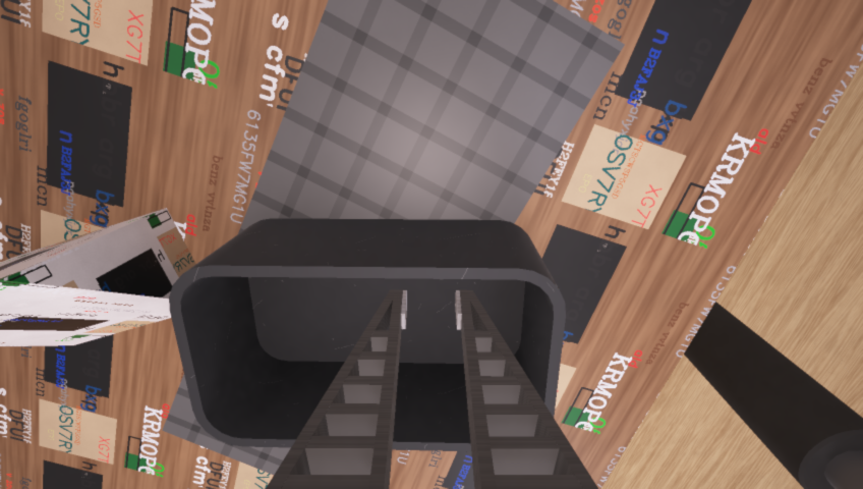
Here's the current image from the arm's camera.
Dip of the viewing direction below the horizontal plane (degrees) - 70 deg
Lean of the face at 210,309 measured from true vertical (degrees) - 0 deg
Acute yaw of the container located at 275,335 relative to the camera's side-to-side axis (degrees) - 0 deg
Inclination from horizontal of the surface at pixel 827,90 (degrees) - 0 deg
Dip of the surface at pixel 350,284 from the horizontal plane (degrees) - 0 deg
